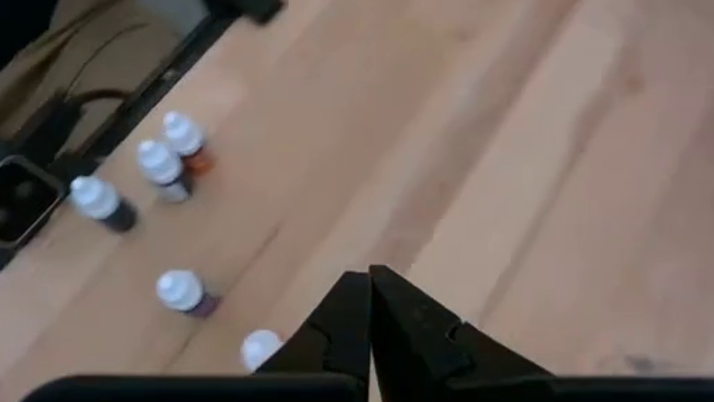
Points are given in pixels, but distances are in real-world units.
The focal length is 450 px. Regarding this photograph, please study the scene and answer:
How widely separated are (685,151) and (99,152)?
1.121 feet

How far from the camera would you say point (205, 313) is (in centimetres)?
22.4

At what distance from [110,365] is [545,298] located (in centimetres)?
22.4

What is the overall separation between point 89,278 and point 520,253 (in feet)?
0.760

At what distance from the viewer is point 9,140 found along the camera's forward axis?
0.211m

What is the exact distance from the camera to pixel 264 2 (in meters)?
0.295

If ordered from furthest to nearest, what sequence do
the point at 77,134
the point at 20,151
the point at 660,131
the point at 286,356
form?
the point at 660,131, the point at 77,134, the point at 20,151, the point at 286,356

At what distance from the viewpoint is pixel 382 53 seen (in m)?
0.292

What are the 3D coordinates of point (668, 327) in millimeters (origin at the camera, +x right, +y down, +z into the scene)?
(154, 63, 235)

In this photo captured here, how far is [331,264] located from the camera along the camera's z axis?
0.241 meters

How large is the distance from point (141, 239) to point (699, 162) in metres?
0.316

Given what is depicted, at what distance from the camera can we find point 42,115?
22.8cm

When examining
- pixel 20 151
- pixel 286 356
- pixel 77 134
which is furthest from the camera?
pixel 77 134

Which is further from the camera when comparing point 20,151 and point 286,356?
point 20,151

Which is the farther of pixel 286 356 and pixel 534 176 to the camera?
pixel 534 176

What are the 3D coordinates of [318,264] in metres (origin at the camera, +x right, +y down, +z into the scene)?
(-0.021, 0.034, 0.241)

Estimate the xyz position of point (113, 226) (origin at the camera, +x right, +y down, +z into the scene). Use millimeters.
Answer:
(-132, 14, 235)

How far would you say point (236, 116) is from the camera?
27.2cm

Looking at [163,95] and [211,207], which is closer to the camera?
[211,207]

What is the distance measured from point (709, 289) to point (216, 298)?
25.2 cm

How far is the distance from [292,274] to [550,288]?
5.27 inches

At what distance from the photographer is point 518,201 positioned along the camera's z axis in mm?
257

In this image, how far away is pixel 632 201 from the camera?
259mm
